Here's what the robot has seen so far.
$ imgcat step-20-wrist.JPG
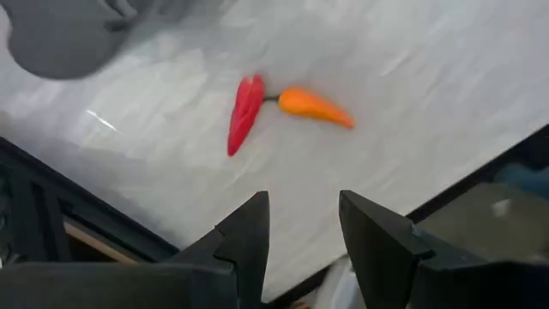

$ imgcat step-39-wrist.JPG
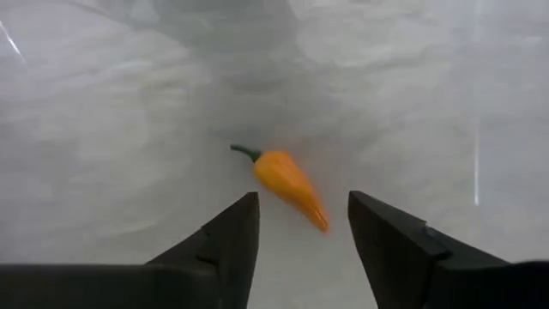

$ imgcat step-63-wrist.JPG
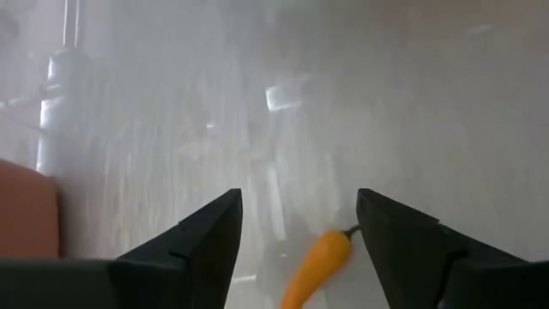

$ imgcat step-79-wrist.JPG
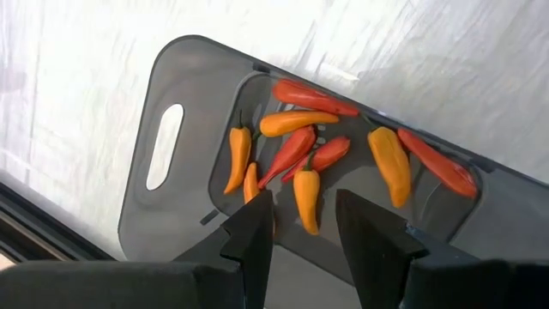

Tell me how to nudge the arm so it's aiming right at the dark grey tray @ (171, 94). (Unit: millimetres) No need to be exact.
94 mm left, then 27 mm up
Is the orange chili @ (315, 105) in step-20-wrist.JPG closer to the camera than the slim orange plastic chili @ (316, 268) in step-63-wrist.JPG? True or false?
false
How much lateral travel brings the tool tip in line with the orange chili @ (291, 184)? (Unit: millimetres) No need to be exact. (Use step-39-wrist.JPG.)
4 mm left
